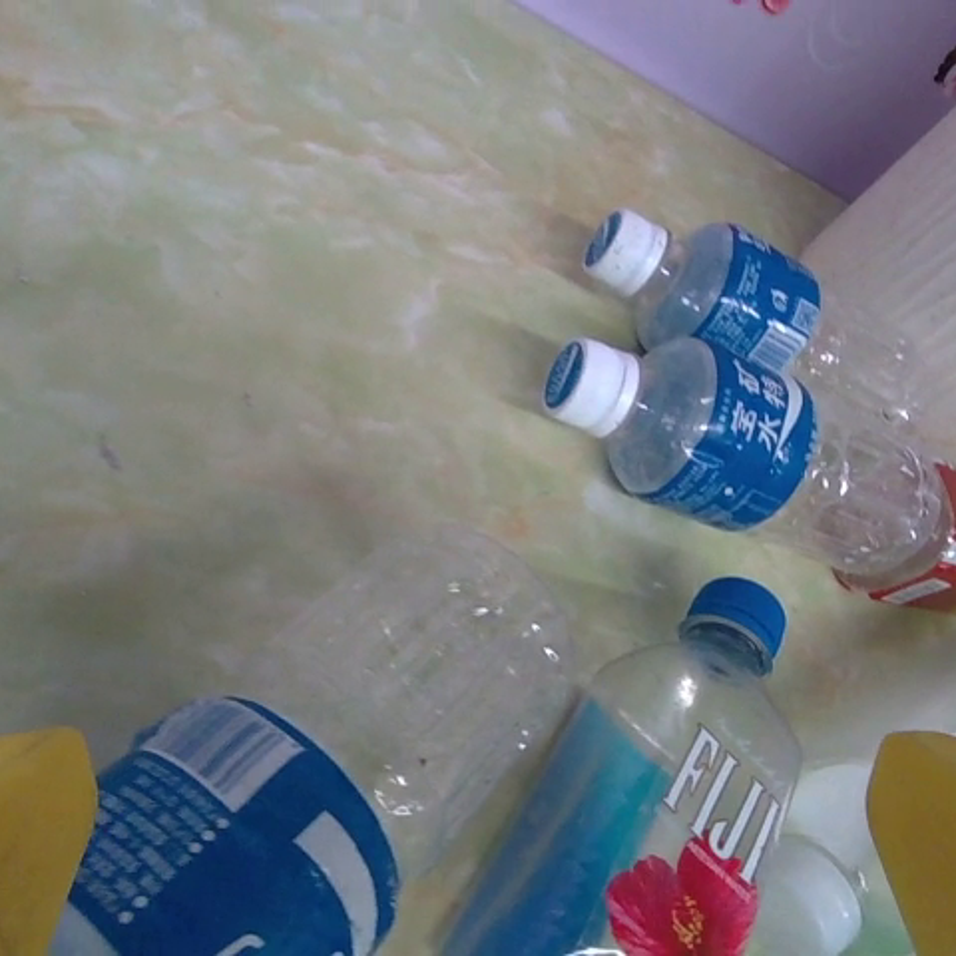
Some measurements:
[request] If both were the same real size, which would look smaller in the photo: the blue label near (x=745, y=467) or the blue-capped bottle near (x=640, y=841)?
[reply] the blue label
[request] If someone wrongly assumed the blue-capped bottle near (x=640, y=841) and the blue label near (x=745, y=467) were equally far from the camera, would they overestimate or underestimate how big the blue label near (x=745, y=467) is compared with the blue-capped bottle near (x=640, y=841)?
[reply] underestimate
[request] Splitting the photo down the middle, which half would be wrong to throw away if the blue label near (x=745, y=467) is needed, left or right?
[reply] right
